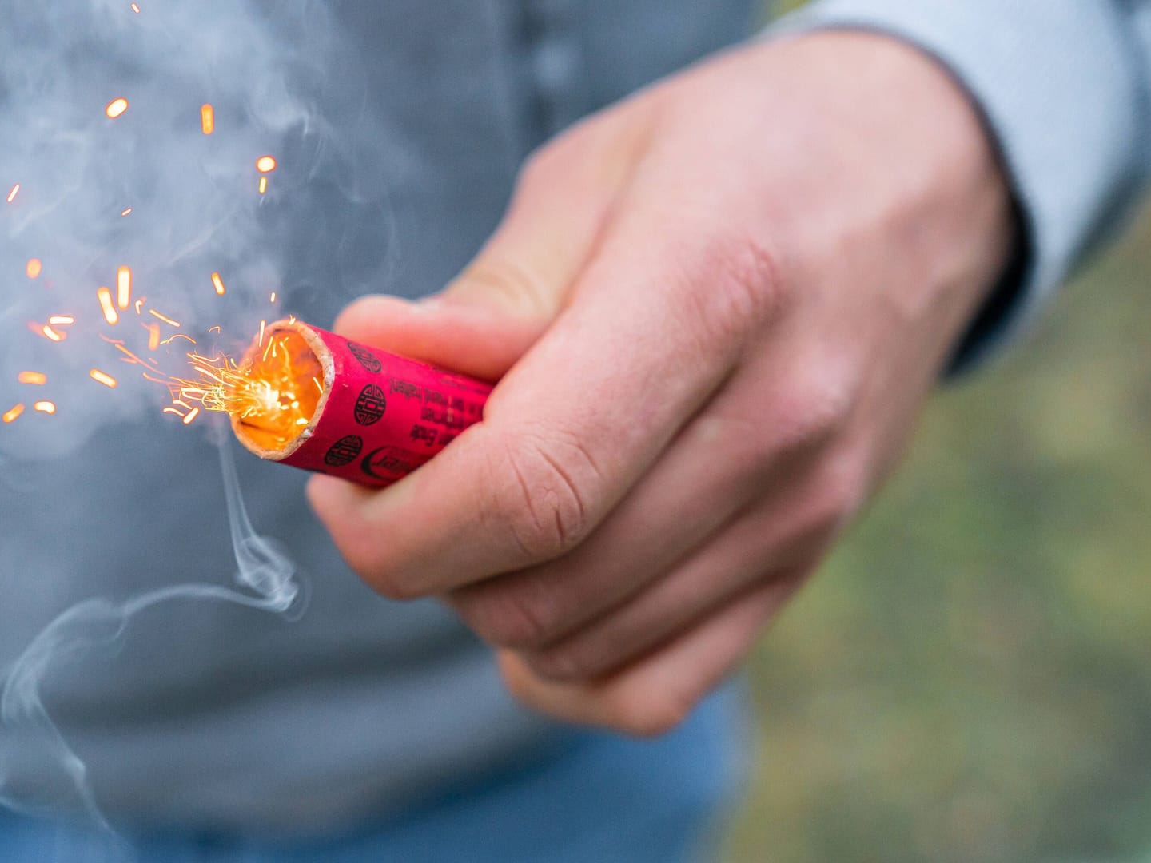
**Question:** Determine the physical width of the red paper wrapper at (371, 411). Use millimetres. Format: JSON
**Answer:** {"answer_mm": 20}

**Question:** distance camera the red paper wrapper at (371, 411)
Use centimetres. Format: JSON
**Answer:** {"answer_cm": 18.8}

